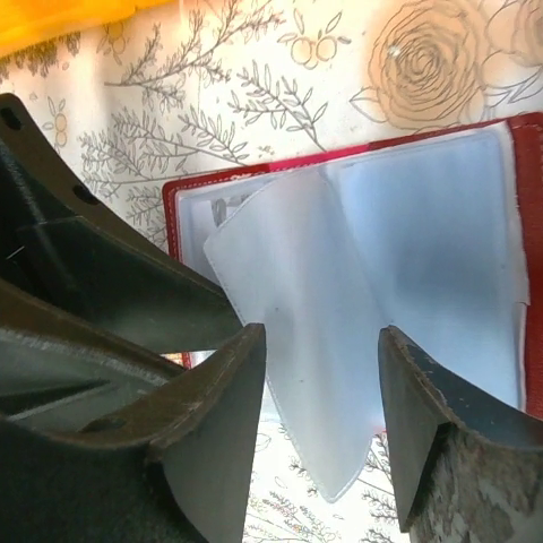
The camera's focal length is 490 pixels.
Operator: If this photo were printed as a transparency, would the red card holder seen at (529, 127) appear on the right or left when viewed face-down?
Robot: left
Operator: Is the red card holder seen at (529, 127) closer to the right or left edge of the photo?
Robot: right
